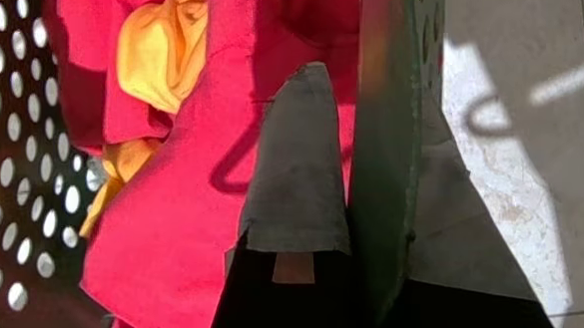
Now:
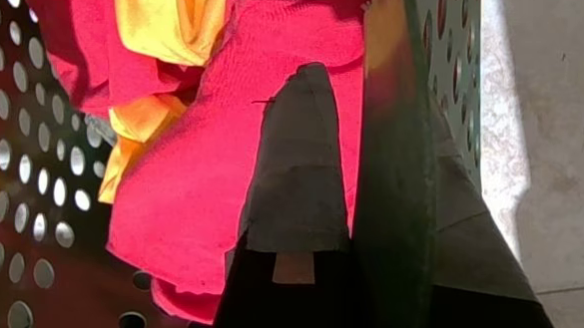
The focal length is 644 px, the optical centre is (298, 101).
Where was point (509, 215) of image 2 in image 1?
hidden
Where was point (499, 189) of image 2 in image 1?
hidden
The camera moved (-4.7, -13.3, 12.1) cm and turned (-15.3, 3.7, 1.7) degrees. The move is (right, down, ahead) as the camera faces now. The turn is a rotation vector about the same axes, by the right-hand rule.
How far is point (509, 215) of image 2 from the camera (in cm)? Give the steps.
Match in image 1: hidden, so can't triangulate
Depth by eye ≈ 52.4 cm
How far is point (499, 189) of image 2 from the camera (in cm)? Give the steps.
Match in image 1: hidden, so can't triangulate
Depth by eye ≈ 51.1 cm
